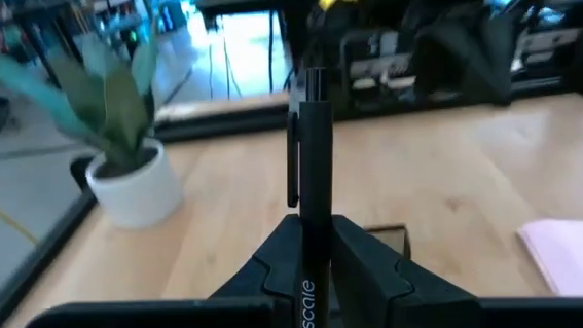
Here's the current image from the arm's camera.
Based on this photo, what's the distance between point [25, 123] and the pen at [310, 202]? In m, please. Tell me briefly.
4.640 m
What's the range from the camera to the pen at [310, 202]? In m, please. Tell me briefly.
Approximately 0.098 m.
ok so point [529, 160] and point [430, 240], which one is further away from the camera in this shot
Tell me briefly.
I'd go with point [529, 160].
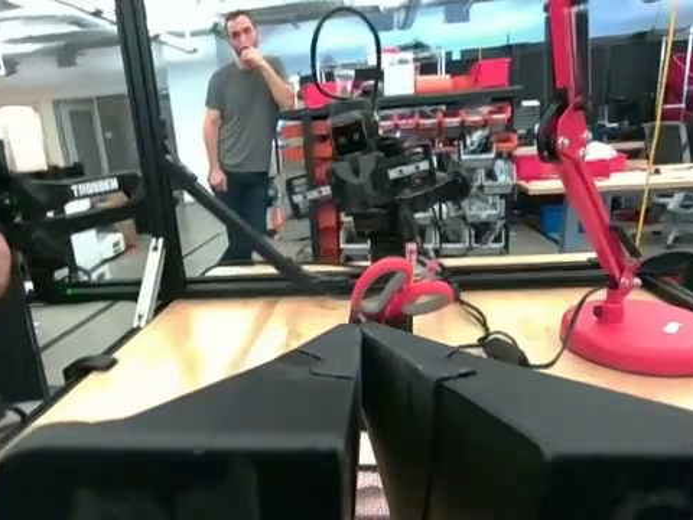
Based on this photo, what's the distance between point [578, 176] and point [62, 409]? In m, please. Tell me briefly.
0.548 m
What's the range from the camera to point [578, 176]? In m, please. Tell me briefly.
Approximately 0.426 m.
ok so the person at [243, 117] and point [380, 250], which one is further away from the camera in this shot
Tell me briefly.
I'd go with the person at [243, 117].
